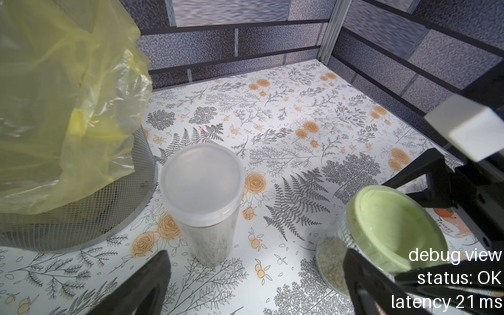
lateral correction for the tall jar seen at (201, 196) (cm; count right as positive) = -3.2
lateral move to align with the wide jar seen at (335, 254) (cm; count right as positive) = 9.1
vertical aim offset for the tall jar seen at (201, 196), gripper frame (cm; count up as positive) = 1.9
